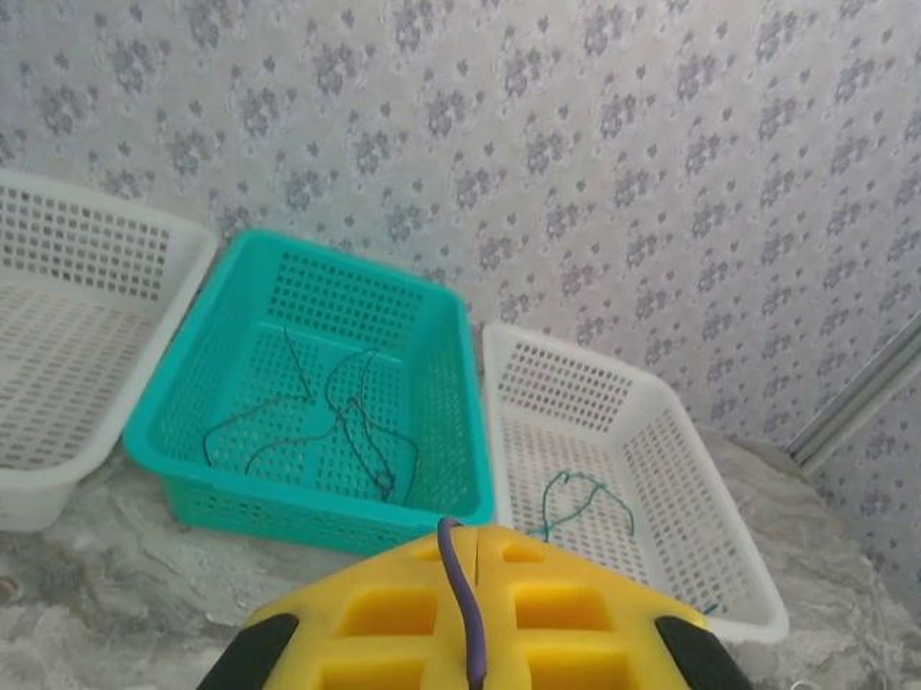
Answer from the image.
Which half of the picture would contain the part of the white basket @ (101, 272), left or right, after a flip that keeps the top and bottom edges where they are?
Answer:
Right
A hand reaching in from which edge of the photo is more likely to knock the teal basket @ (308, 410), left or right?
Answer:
Left
